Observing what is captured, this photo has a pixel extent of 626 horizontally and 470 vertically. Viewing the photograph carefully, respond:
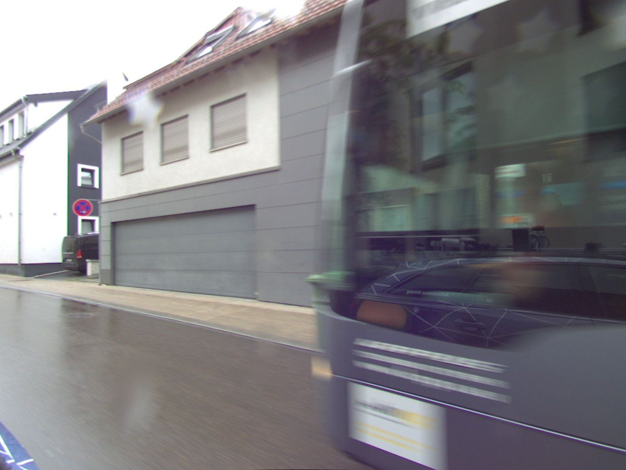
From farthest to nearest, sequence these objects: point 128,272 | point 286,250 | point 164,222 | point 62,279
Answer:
1. point 62,279
2. point 128,272
3. point 164,222
4. point 286,250

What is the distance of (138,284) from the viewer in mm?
12641

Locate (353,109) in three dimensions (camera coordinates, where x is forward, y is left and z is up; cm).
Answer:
(188, -19, 58)

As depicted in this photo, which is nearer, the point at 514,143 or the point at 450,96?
the point at 514,143

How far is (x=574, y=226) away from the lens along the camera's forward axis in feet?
5.58

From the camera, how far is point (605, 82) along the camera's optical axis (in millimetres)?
1474

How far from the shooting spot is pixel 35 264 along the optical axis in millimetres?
18648

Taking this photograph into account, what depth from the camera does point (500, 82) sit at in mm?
1683

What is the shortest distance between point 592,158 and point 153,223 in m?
12.2

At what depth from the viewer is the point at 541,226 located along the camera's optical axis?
2005 mm

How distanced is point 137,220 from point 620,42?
1309cm

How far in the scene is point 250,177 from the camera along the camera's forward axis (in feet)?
31.4

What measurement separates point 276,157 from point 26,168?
16.0 metres

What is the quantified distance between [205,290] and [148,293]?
7.63 ft

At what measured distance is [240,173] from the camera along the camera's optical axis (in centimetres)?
992

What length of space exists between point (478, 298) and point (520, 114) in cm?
537

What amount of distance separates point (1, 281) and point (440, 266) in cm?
1941

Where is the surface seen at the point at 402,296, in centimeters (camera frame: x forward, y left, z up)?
(752, -170, -114)

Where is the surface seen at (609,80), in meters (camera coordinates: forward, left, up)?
(1.50, -1.11, 0.57)

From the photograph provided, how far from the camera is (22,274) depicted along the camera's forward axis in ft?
59.9

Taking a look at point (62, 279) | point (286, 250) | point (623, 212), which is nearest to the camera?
point (623, 212)

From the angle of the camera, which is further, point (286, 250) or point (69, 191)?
point (69, 191)

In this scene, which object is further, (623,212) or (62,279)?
(62,279)
